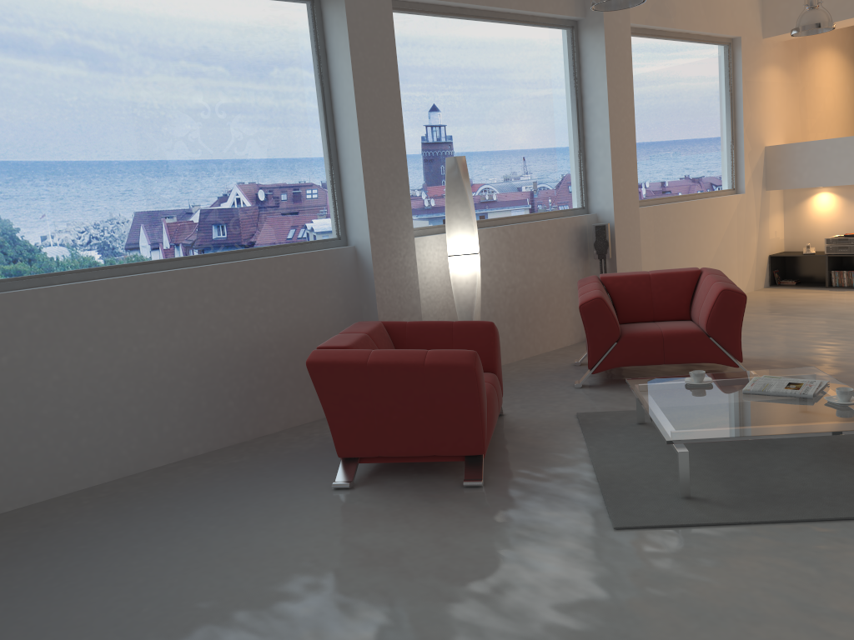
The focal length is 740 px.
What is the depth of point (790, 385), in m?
3.973
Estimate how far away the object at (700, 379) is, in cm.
426.6
